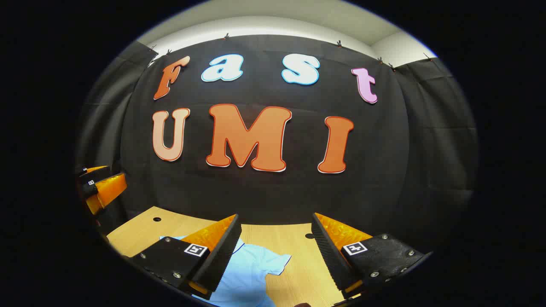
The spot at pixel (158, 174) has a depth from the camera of 20.9 inches.
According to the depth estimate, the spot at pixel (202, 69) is 19.2 inches from the camera.
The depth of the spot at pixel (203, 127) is 20.9 inches.
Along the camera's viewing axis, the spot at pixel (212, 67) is 19.4 inches out.
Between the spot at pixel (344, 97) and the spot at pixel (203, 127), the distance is 27.4 inches.
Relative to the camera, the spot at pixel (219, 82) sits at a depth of 20.1 inches.
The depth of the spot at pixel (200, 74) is 19.3 inches.
